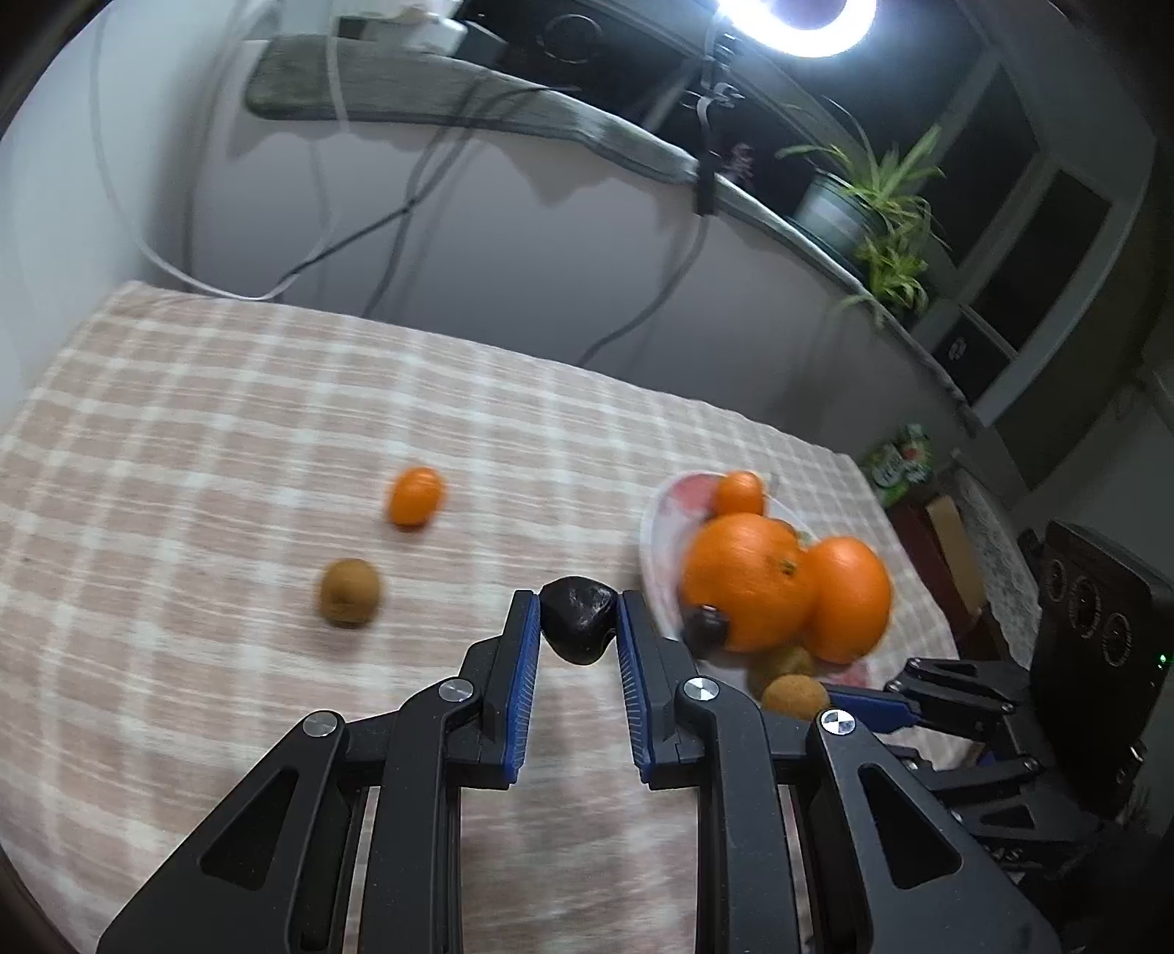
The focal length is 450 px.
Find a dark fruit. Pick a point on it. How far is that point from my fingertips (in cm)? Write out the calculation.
Where the fingertips would meet: at (577, 605), depth ≈ 13.1 cm
Dark fruit: at (578, 618), depth ≈ 11.7 cm
Ahead = object depth - fingertip depth = 11.7 - 13.1 = -1.4 cm
Right of the fingertips ≈ 0.0 cm
Down from the fingertips ≈ 0.0 cm
Straight-line distance = √(ahead² + right² + down²) = √((-1.4)² + 0.0² + 0.0²) = 1.4 cm
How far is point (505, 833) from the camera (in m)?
0.128
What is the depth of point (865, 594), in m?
0.206
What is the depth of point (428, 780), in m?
0.057
